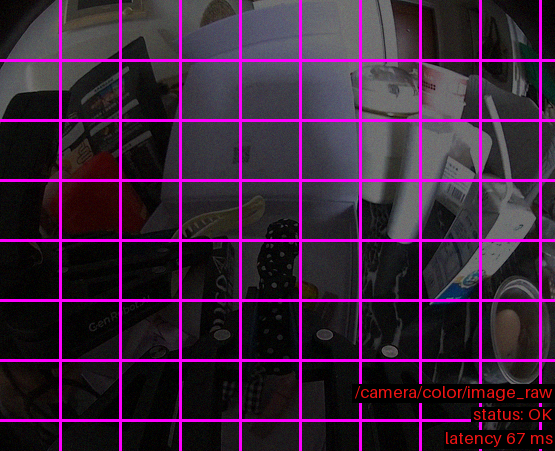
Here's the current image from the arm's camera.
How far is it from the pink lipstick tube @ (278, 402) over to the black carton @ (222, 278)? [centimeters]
12 centimetres
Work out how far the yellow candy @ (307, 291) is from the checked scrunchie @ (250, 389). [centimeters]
9 centimetres
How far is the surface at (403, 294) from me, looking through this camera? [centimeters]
17 centimetres
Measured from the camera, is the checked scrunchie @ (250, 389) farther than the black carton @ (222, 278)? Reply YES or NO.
NO
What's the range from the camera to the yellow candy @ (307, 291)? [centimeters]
16 centimetres
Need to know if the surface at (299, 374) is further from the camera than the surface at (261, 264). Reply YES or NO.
NO
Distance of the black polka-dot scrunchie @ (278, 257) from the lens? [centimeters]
13 centimetres
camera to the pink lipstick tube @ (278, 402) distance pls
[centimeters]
12 centimetres
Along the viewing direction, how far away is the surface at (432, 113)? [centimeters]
19 centimetres
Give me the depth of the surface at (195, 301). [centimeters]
19 centimetres
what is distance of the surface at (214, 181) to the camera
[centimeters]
21 centimetres
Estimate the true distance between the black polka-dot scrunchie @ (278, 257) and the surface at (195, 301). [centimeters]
12 centimetres
